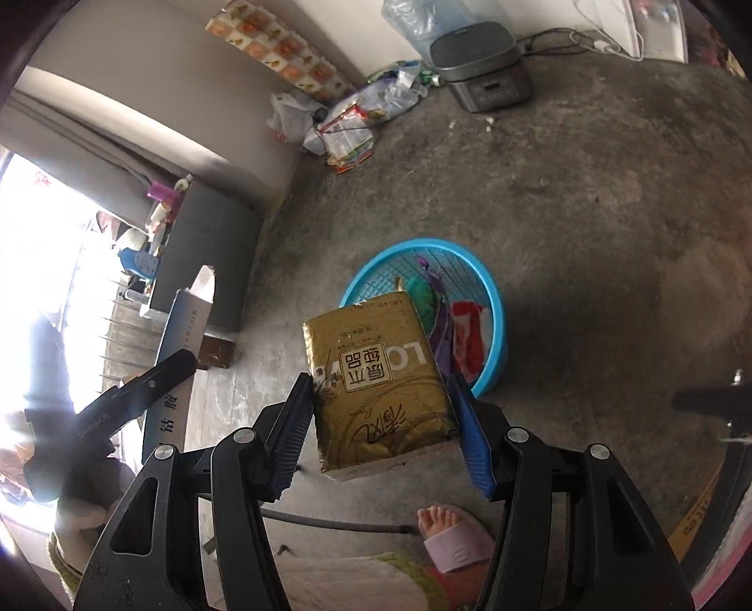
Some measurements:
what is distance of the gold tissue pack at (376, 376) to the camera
10.5cm
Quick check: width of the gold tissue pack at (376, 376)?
4.8cm
